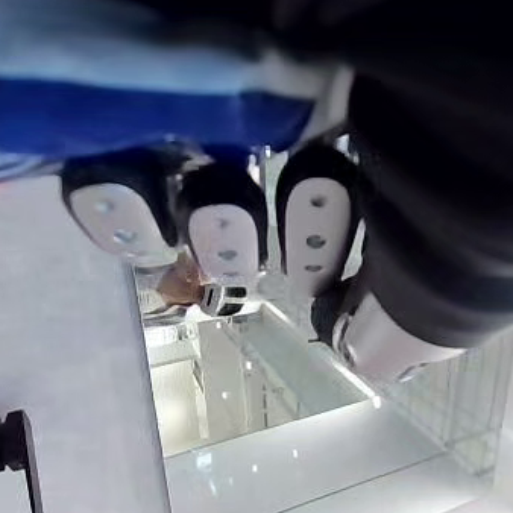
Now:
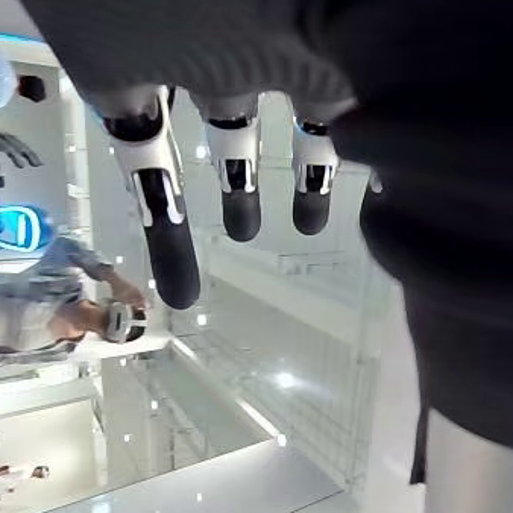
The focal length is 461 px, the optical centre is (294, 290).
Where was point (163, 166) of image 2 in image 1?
moved
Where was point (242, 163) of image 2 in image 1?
moved
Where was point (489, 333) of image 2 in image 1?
on the gripper
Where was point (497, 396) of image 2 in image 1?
on the gripper
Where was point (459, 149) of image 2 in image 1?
on the gripper
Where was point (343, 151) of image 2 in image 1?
on the gripper
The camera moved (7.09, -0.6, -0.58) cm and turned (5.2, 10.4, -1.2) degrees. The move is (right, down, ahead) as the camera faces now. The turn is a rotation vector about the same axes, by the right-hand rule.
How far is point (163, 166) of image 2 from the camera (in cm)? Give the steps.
Match in image 1: it moved, so can't triangulate
Depth by eye ≈ 14.0 cm
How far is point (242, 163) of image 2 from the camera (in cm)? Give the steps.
Match in image 1: it moved, so can't triangulate
Depth by eye ≈ 18.0 cm
